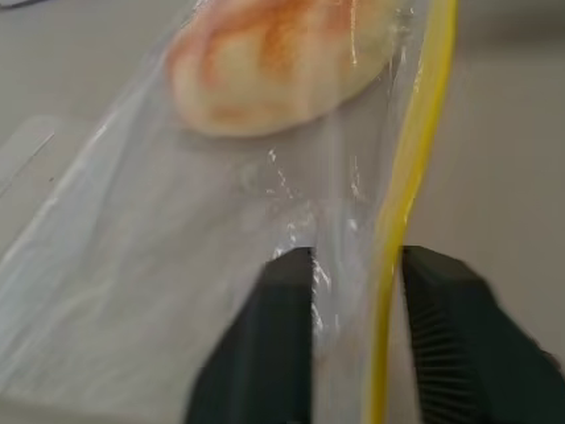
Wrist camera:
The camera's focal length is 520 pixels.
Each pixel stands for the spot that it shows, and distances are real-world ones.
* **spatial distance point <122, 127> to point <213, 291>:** 10.6 cm.
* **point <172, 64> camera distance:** 19.7 cm.
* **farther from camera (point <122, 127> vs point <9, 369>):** Point <122, 127>.
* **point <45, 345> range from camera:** 15.2 cm.
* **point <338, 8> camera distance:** 17.9 cm.
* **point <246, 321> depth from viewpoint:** 7.5 cm.
